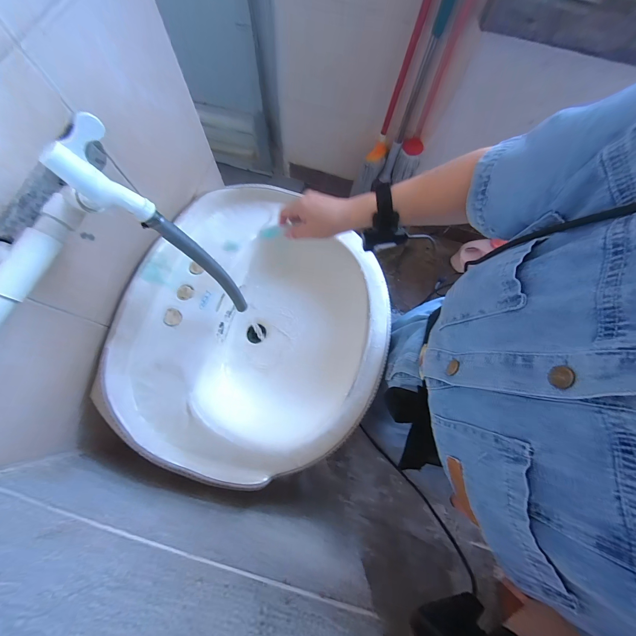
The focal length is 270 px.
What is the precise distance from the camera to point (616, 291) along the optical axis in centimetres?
15.8

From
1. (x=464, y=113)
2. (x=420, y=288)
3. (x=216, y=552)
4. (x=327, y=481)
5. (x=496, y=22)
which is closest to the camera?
(x=216, y=552)

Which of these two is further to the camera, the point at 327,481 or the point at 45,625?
the point at 327,481

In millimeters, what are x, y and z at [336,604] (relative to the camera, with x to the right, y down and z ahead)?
(20, 313, 297)

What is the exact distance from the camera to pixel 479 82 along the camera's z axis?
2.701ft

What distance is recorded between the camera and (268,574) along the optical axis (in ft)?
1.02

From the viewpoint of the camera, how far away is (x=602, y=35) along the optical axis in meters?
0.62

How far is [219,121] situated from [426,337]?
1.32 metres

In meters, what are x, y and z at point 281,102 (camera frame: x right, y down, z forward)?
(-0.151, -0.889, 1.123)

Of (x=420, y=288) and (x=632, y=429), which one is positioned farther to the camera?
(x=420, y=288)

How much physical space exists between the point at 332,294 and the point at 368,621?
52.8cm

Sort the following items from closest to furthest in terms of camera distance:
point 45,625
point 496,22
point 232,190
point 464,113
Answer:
point 45,625 < point 232,190 < point 496,22 < point 464,113

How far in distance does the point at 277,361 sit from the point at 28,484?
0.41 m

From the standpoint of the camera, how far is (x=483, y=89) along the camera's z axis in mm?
841

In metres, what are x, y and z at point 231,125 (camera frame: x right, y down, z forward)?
(-0.384, -0.854, 1.206)

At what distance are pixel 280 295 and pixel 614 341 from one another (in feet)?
1.82

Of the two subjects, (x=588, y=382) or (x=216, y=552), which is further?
(x=216, y=552)

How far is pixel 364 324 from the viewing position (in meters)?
0.66

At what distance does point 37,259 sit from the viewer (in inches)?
10.88

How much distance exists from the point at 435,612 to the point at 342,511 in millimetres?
988

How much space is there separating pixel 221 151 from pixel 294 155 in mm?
357

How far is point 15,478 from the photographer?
1.115 feet

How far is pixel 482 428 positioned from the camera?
0.21 meters
